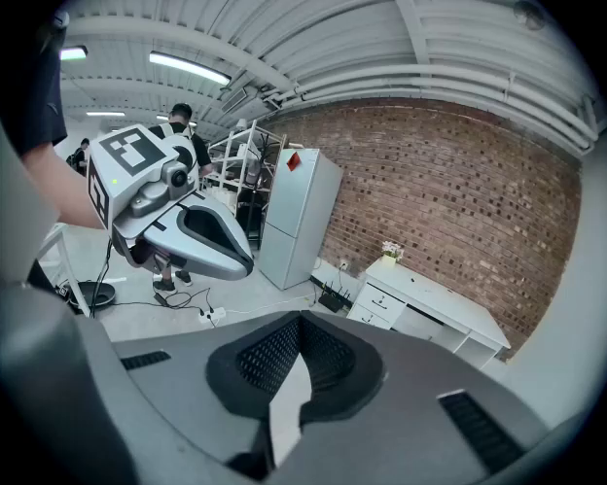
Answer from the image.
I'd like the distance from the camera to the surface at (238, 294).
About 145.9 cm.
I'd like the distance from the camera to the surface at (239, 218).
About 216.6 cm.
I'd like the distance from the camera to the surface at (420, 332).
About 115.3 cm.
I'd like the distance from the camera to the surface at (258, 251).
About 236.9 cm.
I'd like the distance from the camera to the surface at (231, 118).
About 299.4 cm.
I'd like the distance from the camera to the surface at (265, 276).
About 190.5 cm.
